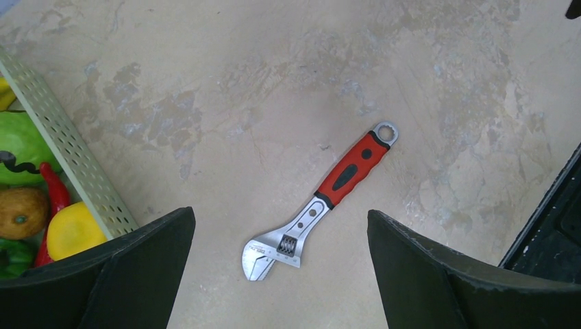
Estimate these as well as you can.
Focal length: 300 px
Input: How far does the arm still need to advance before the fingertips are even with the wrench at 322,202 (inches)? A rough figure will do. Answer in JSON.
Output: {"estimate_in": 5}
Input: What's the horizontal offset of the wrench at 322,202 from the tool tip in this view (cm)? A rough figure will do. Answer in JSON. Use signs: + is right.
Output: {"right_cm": 4}
